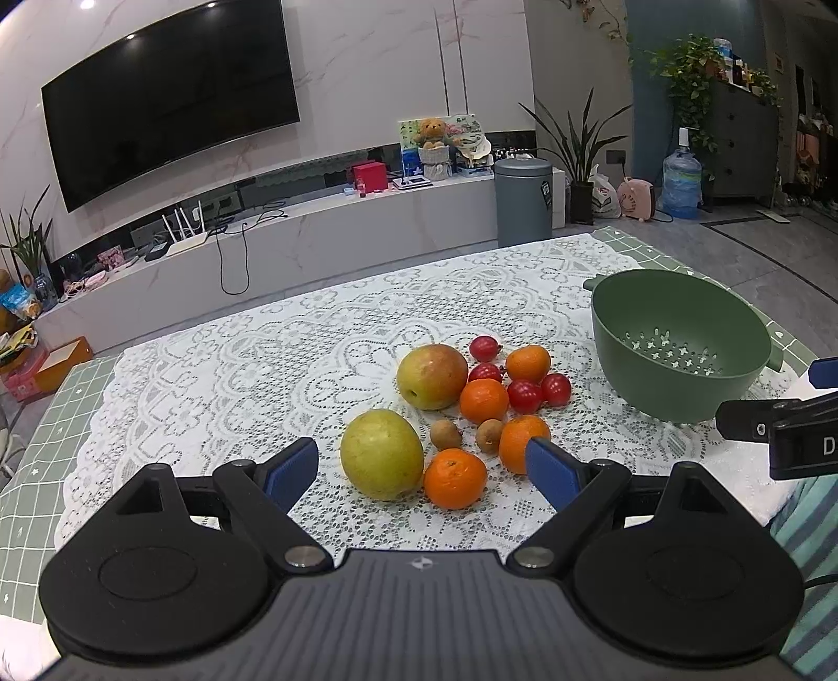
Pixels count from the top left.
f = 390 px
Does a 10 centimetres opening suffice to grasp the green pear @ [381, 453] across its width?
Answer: yep
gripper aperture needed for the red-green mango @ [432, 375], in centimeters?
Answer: 6.6 centimetres
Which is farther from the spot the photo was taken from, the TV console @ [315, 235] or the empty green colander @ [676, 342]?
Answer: the TV console
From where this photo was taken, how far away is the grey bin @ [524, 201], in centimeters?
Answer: 150.6 centimetres
